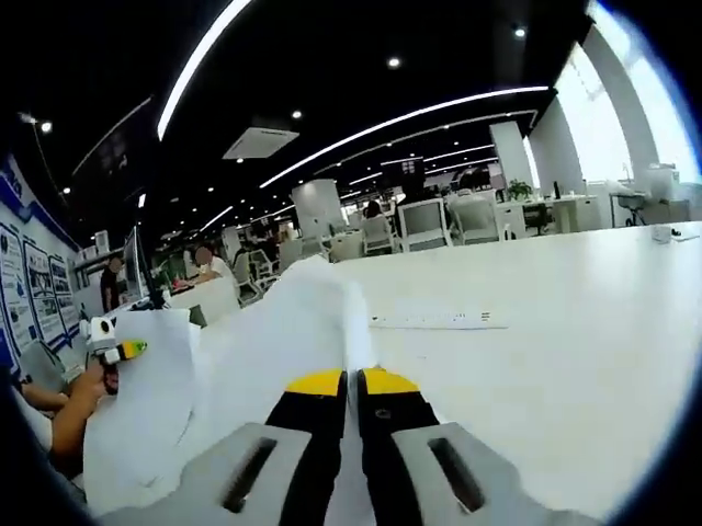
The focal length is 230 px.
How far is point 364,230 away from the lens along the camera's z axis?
151.42 inches

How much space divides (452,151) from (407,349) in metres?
6.306

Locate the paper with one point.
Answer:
(274,339)

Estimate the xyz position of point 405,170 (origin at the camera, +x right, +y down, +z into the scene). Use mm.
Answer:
(697, -1237, 2750)

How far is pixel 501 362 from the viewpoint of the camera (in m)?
0.204

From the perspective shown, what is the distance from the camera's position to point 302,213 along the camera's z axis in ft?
18.480

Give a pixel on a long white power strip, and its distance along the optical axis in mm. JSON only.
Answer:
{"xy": [439, 321], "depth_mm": 346}

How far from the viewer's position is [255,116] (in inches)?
96.87

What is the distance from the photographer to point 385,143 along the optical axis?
16.181 ft

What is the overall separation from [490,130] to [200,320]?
625.4cm

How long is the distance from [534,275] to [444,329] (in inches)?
10.50

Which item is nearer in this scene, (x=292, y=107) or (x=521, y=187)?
(x=521, y=187)

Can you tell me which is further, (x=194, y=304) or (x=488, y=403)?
(x=194, y=304)

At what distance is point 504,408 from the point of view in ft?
0.475

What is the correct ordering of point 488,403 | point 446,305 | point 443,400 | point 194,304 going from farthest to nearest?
point 194,304 → point 446,305 → point 443,400 → point 488,403

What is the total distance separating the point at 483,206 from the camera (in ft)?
6.340

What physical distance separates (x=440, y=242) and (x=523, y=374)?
2.076 meters

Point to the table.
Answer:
[570,329]

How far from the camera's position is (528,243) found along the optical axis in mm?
596

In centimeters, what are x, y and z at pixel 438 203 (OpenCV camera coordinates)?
(82.1, -59.4, 202.0)
